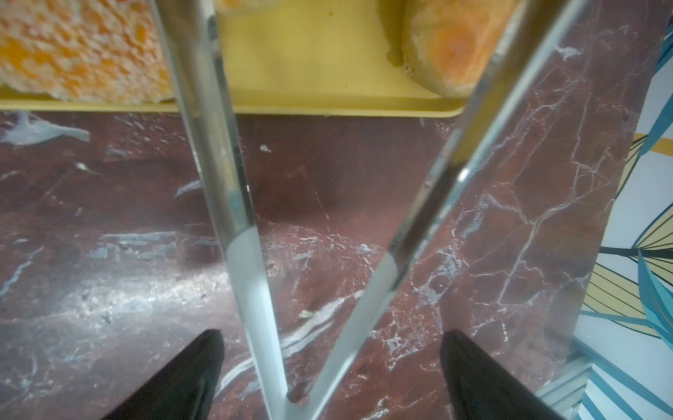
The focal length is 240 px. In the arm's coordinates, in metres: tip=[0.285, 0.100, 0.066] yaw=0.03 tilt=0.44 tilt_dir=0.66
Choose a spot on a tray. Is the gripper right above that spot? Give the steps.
Tray: at (328, 73)
Going straight down, the gripper lands at: (299, 275)
Offset right in the image ≈ 0.015 m
Offset up in the image ≈ 0.107 m
Image right, in the arm's axes = (cos(yaw), sin(yaw)) = (cos(0.03), sin(0.03)) = (1.000, 0.030)
Image up, in the arm's axes = (-sin(yaw), cos(yaw)) = (-0.030, 1.000)
Move = offset right * image right + offset up * image up = 0.015 * (1.000, 0.030) + 0.107 * (-0.030, 1.000) = (0.012, 0.107) m
New position = tip + move = (0.285, 0.100) + (0.012, 0.107) = (0.297, 0.207) m
Distance to move = sqrt(0.012^2 + 0.107^2) = 0.108 m
Lined up (within 0.02 m)? 0.108 >= 0.02, so no
